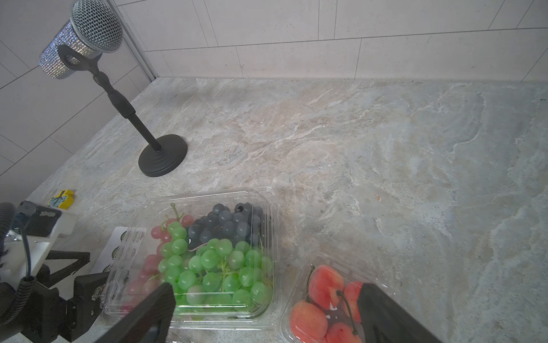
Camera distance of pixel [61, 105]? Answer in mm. 556
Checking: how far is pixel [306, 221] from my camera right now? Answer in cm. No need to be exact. 30
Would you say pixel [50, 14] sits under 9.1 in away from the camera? Nope.
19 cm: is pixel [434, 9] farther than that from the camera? Yep.
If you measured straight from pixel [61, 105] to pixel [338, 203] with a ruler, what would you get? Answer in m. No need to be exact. 0.79
